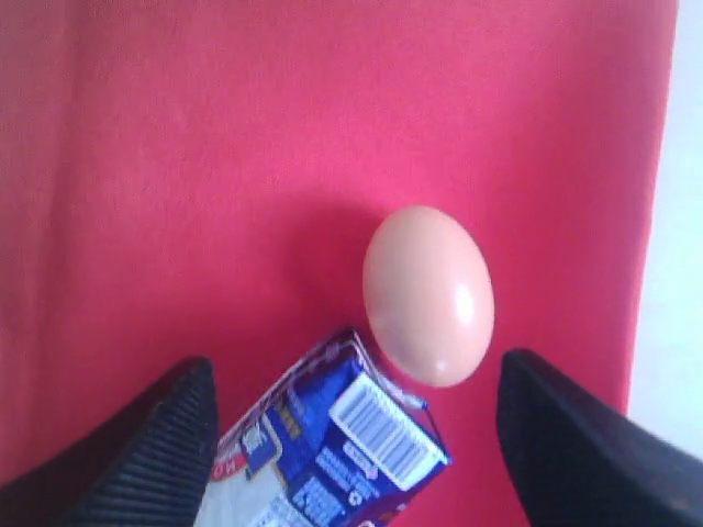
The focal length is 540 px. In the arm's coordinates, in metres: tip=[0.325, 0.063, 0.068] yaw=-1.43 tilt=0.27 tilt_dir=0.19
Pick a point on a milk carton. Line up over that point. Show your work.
Milk carton: at (331, 450)
Spot straight below the gripper: (353, 326)
Offset right in the picture ≈ -0.006 m
Offset up in the picture ≈ -0.027 m
Picture right, in the arm's axes = (cos(yaw), sin(yaw)) = (cos(-1.43), sin(-1.43)) = (0.140, -0.990)
Picture up, in the arm's axes = (-sin(yaw), cos(yaw)) = (0.990, 0.140)
Move = offset right × picture right + offset up × picture up = -0.006 × (0.140, -0.990) + (-0.027) × (0.990, 0.140) = (-0.028, 0.002) m
Target = tip + move = (0.325, 0.063) + (-0.028, 0.002) = (0.297, 0.065) m
Length of the move = √((-0.028)² + 0.002²) = 0.028 m
Lined up to begin with (within 0.02 m)? 0.028 ≥ 0.02, so no
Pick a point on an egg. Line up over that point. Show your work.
Egg: at (428, 294)
Spot straight below the gripper: (353, 326)
Offset right in the picture ≈ 0.021 m
Offset up in the picture ≈ 0.015 m
Picture right, in the arm's axes = (cos(yaw), sin(yaw)) = (cos(-1.43), sin(-1.43)) = (0.140, -0.990)
Picture up, in the arm's axes = (-sin(yaw), cos(yaw)) = (0.990, 0.140)
Move = offset right × picture right + offset up × picture up = 0.021 × (0.140, -0.990) + 0.015 × (0.990, 0.140) = (0.018, -0.019) m
Target = tip + move = (0.325, 0.063) + (0.018, -0.019) = (0.343, 0.044) m
Length of the move = √(0.018² + (-0.019)²) = 0.026 m
Lined up to begin with (within 0.02 m)? 0.026 ≥ 0.02, so no
